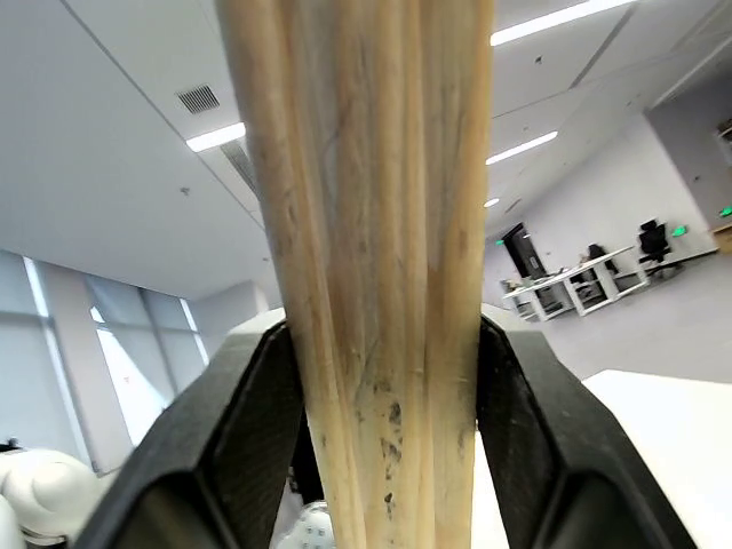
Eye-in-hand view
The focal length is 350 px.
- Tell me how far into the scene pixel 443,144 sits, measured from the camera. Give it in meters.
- Roughly 0.066 m from the viewpoint.
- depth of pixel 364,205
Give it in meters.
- Pixel 364,205 sits about 0.068 m away.
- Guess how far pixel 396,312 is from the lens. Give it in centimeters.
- Somewhere near 7.4 cm.
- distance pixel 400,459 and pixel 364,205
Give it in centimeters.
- Roughly 6.3 cm.
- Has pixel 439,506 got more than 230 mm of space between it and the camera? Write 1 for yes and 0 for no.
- 0
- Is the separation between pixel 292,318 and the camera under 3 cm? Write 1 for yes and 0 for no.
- 0
